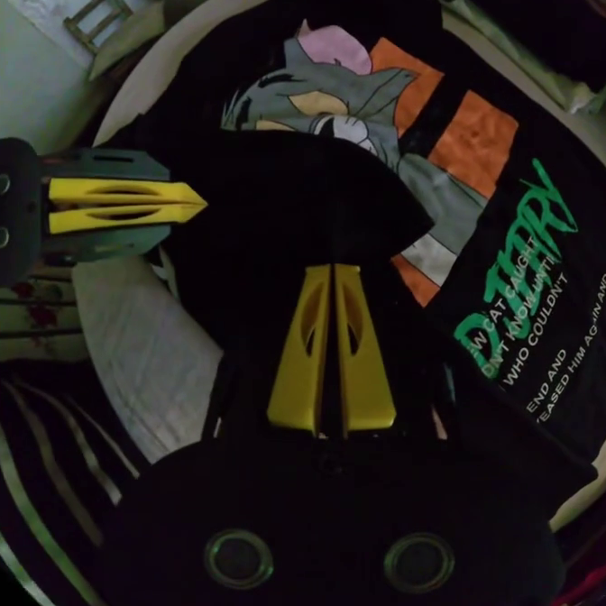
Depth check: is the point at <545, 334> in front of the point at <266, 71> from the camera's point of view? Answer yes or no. yes
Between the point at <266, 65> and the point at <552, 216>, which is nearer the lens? Between the point at <552, 216> and the point at <266, 65>, the one that comes first in depth is the point at <552, 216>.
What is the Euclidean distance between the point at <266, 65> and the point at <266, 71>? Taking depth into account, the point at <266, 65> and the point at <266, 71> are 1.2 centimetres apart.
